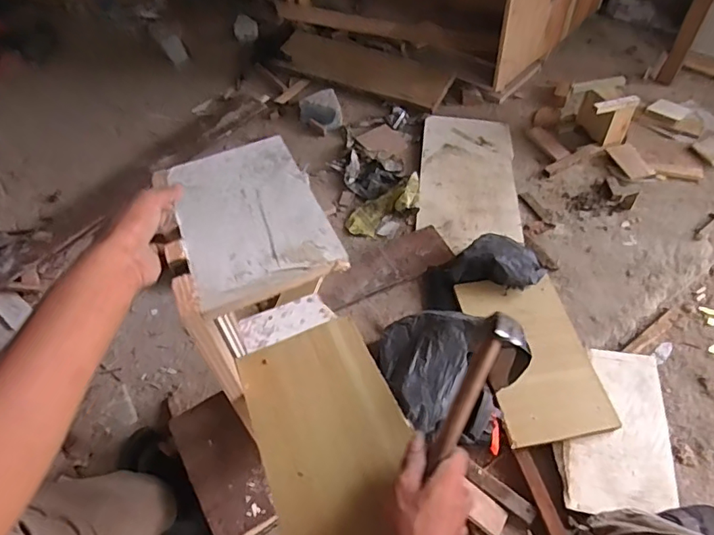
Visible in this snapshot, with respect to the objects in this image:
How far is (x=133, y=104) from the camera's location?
1765 mm

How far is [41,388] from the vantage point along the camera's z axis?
0.346 m

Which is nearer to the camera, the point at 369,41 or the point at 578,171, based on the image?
the point at 578,171

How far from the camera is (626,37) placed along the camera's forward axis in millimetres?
1777

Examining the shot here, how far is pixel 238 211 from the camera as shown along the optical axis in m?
0.554

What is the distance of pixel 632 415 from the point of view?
3.225 ft

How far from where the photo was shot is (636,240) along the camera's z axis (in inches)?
49.13

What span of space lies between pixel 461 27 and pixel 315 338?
1.687 m

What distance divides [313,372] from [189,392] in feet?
1.919

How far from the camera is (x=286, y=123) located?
164.1 cm

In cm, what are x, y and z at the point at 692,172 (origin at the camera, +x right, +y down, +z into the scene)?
(91.9, -26.0, 137.1)

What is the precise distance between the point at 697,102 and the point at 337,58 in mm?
1171

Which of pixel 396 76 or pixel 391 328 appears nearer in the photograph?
pixel 391 328

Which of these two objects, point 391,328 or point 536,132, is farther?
point 536,132

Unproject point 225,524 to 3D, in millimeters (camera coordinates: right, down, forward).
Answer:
(-187, 366, 714)

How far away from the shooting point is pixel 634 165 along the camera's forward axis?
4.536 feet

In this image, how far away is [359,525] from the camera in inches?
18.40

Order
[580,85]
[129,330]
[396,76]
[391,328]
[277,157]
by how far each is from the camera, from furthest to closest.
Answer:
1. [396,76]
2. [580,85]
3. [129,330]
4. [391,328]
5. [277,157]

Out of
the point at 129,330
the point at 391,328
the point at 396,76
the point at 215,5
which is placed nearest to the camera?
the point at 391,328

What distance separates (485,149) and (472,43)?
0.535m

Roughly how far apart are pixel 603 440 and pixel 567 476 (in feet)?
0.347

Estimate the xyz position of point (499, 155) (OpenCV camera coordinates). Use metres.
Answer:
(0.421, -0.330, 1.474)

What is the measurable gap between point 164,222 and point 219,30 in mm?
1749
